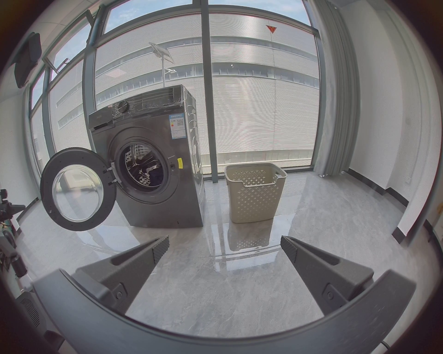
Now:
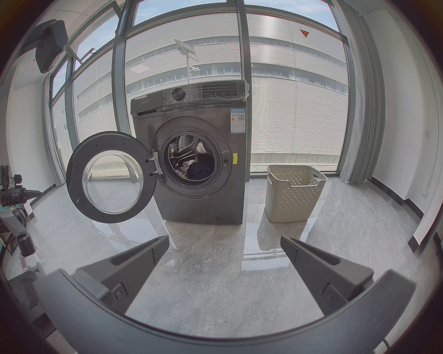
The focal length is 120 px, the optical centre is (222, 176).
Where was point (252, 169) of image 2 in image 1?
[221, 170]
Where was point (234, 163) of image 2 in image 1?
[181, 168]
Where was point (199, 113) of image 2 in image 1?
[142, 122]
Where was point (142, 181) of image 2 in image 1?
[101, 190]
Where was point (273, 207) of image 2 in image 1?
[232, 208]
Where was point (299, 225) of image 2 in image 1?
[263, 224]
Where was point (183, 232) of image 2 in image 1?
[148, 236]
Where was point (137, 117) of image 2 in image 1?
[94, 131]
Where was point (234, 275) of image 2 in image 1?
[191, 277]
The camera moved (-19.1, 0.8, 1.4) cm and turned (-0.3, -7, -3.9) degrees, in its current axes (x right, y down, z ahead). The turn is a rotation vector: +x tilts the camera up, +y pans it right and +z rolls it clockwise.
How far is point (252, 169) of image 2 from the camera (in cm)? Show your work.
Same point in image 1: (221, 170)
Lens distortion: small
With the camera's turn undone = (221, 170) rotated by (0.3, 7, 3.9) degrees = (236, 170)
Disparity in x = 236 - 252 = -16 px
Pixels from centre = 236 - 222 = 14 px
Depth = (focal length × move right - pixels from centre × move ahead) / disparity = (120 × (-19.1) - 14 × 1.4) / (-16) = (-2292 - 19.6) / (-16) = -2311.6 / (-16) = 144.5 cm
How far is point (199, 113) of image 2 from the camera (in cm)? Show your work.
Same point in image 1: (142, 122)
Lens distortion: too large to triangulate
Estimated depth ≈ 48.7 cm
